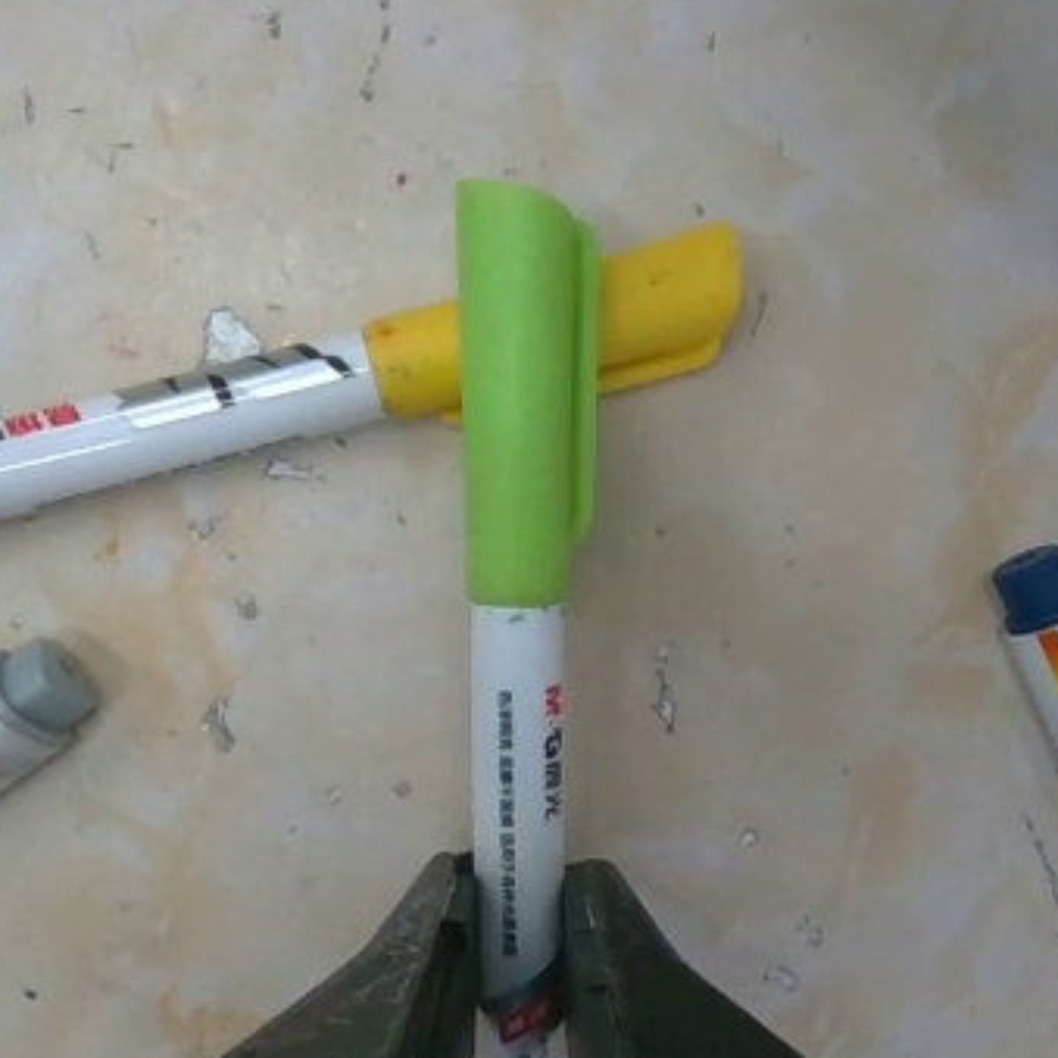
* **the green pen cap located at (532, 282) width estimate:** 1.4 cm
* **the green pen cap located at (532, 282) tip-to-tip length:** 4.0 cm
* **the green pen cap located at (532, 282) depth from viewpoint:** 11.8 cm
